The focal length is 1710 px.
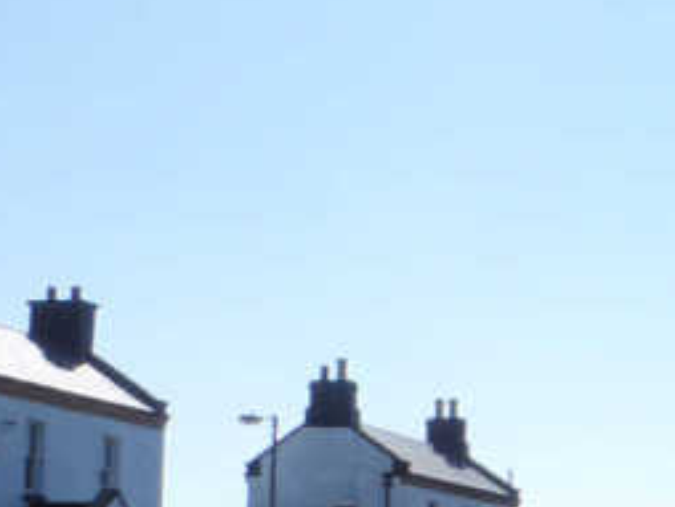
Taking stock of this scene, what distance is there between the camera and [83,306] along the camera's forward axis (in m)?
43.2

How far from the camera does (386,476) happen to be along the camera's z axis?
53.1 meters

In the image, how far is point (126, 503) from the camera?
37.9 metres

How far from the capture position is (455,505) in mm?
58235

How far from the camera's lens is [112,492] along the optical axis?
3705cm

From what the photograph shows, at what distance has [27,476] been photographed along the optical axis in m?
37.5

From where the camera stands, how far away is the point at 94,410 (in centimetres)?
4004

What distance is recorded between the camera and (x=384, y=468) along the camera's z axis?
53.3 m

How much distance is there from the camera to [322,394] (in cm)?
5461
